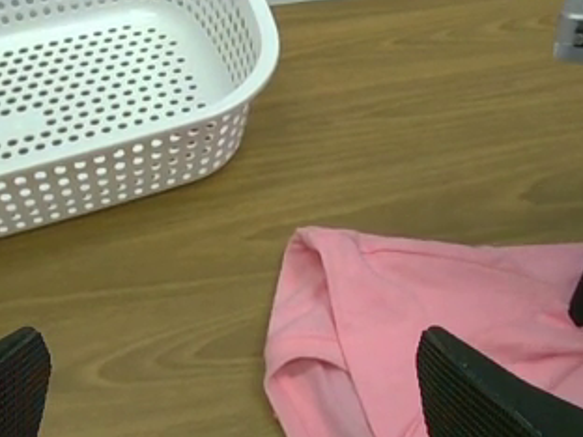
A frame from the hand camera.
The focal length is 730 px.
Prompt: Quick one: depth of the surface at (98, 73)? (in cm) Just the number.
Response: 55.9

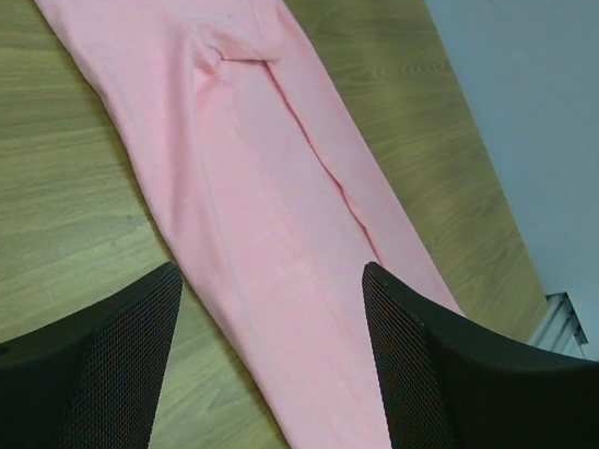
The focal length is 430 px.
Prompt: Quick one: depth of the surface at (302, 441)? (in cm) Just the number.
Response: 31.0

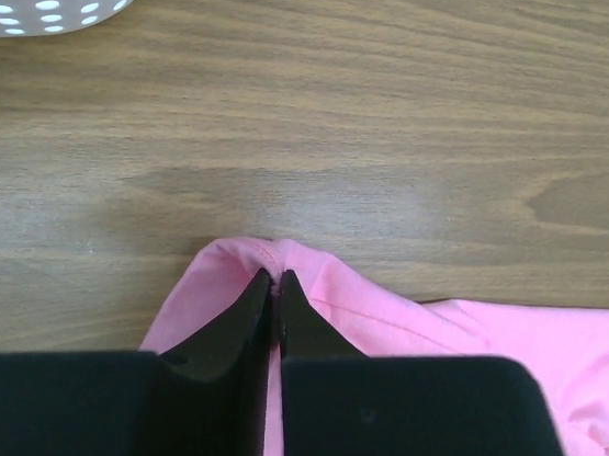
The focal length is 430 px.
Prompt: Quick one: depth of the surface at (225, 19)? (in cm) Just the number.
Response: 17.0

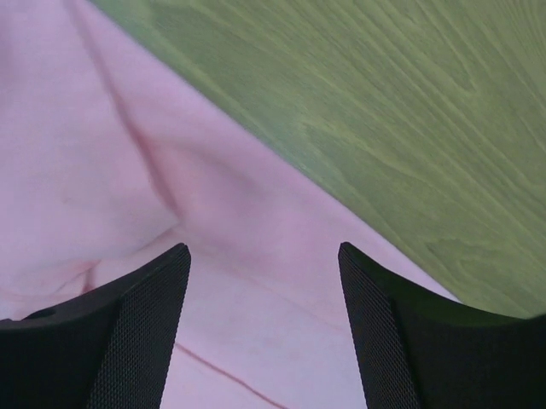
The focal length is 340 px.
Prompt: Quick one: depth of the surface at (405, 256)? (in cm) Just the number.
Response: 25.2

